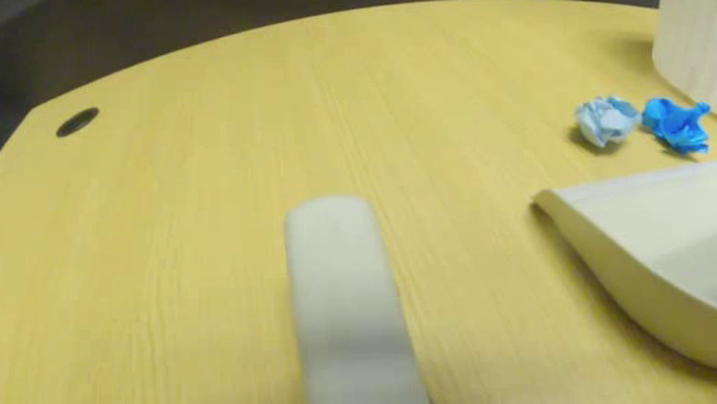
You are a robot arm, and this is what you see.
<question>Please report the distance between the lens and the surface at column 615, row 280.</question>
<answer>17.3cm</answer>
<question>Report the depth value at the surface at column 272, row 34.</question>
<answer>50.0cm</answer>
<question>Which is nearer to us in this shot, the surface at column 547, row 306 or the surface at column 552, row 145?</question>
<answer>the surface at column 547, row 306</answer>
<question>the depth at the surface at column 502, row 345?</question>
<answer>17.4cm</answer>
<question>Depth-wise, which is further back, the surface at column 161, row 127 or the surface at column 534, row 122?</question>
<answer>the surface at column 161, row 127</answer>
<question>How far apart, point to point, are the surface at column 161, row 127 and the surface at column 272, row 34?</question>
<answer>22.5cm</answer>
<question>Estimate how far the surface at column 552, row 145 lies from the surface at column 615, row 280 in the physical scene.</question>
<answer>13.6cm</answer>
